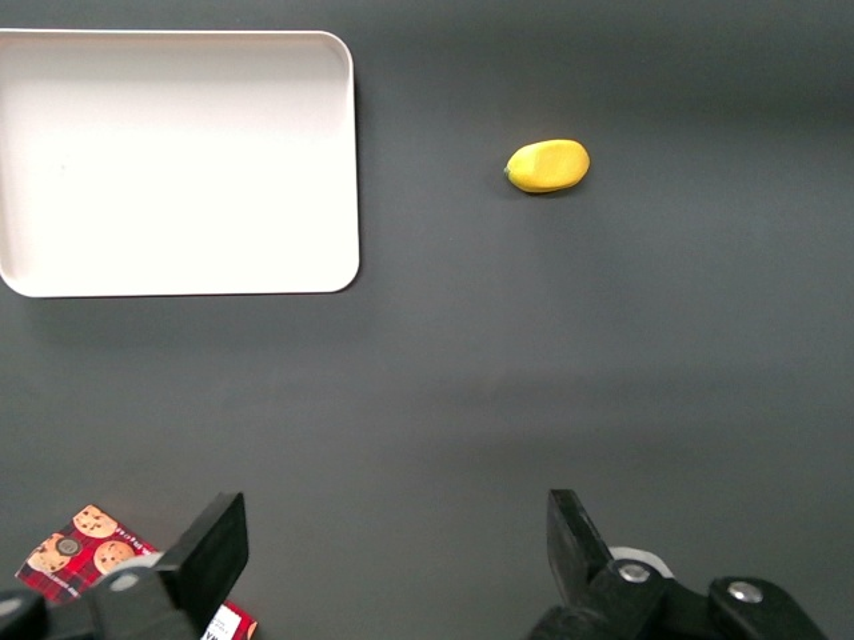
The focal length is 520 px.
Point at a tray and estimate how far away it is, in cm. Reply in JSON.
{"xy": [176, 163], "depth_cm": 54.3}
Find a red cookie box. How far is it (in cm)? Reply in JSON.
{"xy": [94, 543], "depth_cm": 55.6}
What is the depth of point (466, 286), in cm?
57.2
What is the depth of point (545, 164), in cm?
53.3
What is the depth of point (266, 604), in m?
0.61
